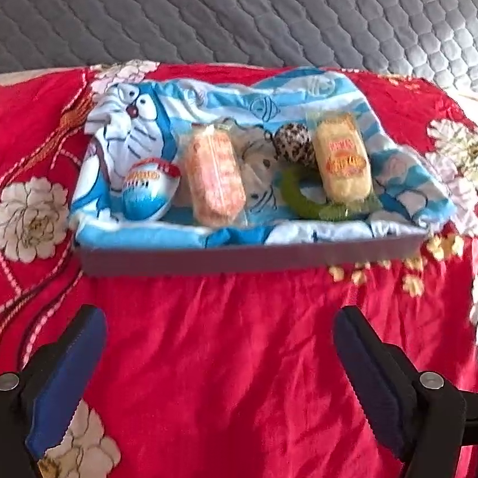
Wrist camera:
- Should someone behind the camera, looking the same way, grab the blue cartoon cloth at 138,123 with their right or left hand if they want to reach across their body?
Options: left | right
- right
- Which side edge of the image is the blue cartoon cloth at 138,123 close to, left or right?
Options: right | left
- left
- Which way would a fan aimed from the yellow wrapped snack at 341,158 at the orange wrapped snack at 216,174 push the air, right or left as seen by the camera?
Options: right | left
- left
